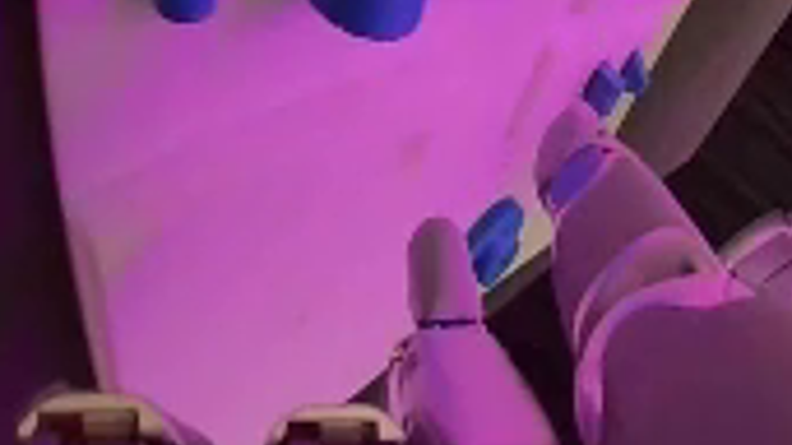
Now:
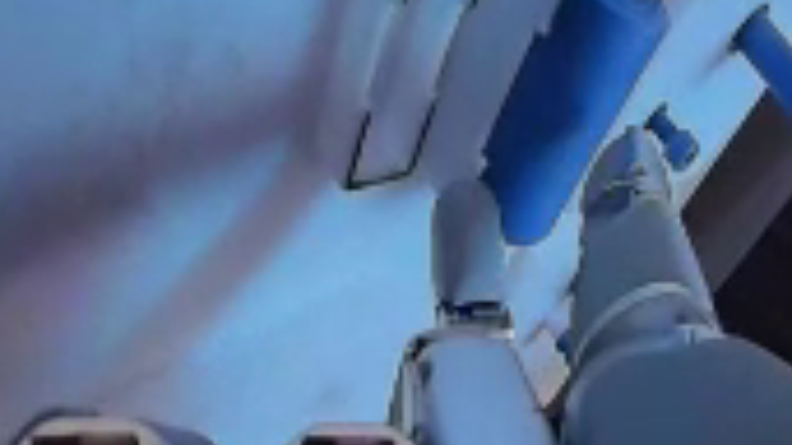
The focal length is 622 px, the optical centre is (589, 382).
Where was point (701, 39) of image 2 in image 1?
out of view
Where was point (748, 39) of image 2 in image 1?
out of view
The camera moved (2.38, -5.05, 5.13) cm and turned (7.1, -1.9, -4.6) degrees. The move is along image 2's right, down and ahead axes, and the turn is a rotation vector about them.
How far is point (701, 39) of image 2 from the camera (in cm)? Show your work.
Match in image 1: out of view, so can't triangulate
Depth ≈ 21.3 cm
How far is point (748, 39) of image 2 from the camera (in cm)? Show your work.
Match in image 1: out of view, so can't triangulate
Depth ≈ 22.2 cm
